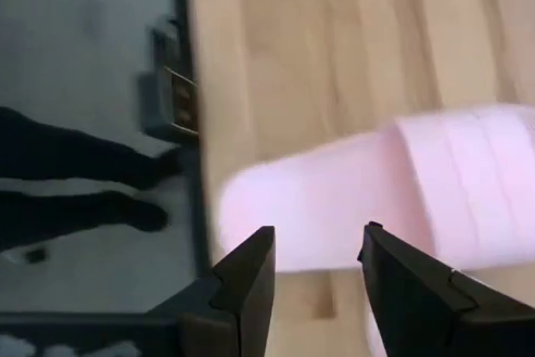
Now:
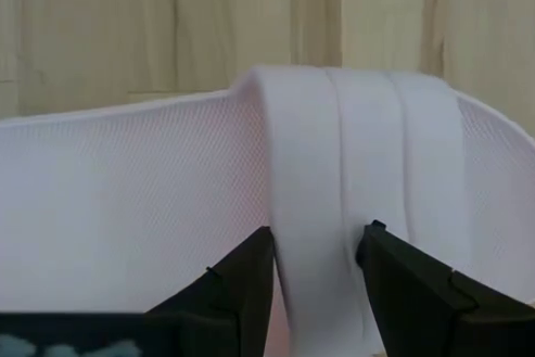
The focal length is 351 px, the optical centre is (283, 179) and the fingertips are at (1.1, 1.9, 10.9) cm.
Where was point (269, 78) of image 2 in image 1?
[405, 125]
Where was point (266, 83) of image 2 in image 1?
[404, 128]
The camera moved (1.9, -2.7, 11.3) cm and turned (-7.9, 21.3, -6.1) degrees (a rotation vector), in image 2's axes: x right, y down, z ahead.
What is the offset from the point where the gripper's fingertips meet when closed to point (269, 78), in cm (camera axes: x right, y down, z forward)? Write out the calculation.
Same point in image 1: (405, 125)
Lens distortion: too large to triangulate
Estimated depth ≈ 11.1 cm
Right of the camera = (x - centre x) · depth / focal length = (269 - 283) · 11.1 / 351 = -0.4 cm
Down from the camera = (y - centre y) · depth / focal length = (78 - 179) · 11.1 / 351 = -3.2 cm
From the fingertips = (right, down, depth) - fingertips = (-0.4, -3.2, 11.1) - (1.1, 1.9, 10.9) = (-1.5, -5.1, 0.2) cm
If I closed now, would that point be between the fingertips? no
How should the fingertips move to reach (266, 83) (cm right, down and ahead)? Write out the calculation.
Same point in image 1: (404, 128)
Lens distortion: too large to triangulate
Estimated depth ≈ 11.0 cm
Right of the camera = (x - centre x) · depth / focal length = (266 - 283) · 11.0 / 351 = -0.5 cm
Down from the camera = (y - centre y) · depth / focal length = (83 - 179) · 11.0 / 351 = -3.0 cm
From the fingertips = (right, down, depth) - fingertips = (-0.5, -3.0, 11.0) - (1.1, 1.9, 10.9) = (-1.6, -4.9, 0.1) cm
If I closed now, would that point be between the fingertips? no
